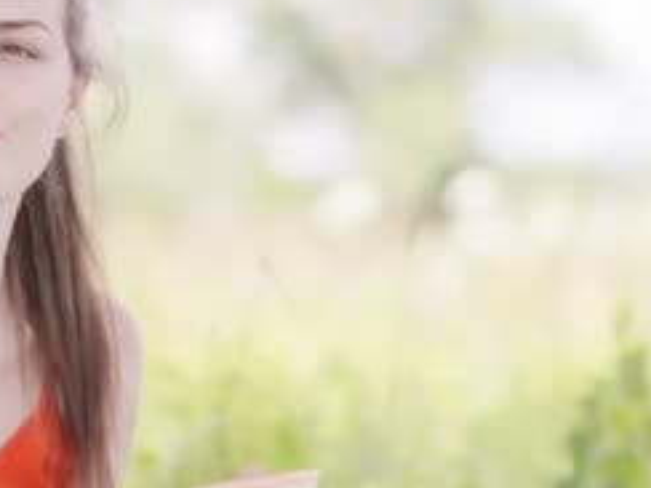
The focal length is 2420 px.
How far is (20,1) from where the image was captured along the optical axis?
7.01ft

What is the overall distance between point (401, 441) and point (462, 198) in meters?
1.95

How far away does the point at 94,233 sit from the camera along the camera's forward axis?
2380 mm

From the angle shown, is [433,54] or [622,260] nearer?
[622,260]

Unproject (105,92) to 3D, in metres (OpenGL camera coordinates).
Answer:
(-0.22, 0.15, -2.37)

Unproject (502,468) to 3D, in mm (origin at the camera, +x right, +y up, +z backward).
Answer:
(349, -441, -4793)

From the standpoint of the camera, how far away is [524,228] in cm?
680

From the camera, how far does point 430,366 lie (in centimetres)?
571

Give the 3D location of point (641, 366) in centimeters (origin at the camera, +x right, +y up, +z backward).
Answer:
(47, -18, -363)

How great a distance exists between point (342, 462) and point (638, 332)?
51.0 inches

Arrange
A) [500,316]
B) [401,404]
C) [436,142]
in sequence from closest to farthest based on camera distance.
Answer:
[401,404] → [500,316] → [436,142]

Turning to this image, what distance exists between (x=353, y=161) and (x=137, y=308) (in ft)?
59.4

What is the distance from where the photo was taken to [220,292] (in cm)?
612

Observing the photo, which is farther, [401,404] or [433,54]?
[433,54]

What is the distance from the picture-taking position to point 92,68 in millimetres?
2262

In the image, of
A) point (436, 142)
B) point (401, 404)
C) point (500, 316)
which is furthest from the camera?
point (436, 142)

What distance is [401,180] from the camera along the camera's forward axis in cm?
2318

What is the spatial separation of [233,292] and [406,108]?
17.8 m

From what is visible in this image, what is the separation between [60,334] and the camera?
230 cm

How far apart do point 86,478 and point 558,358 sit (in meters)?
3.53

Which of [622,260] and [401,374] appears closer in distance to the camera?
[401,374]

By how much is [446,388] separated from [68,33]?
3.47 meters

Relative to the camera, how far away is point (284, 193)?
76.1ft
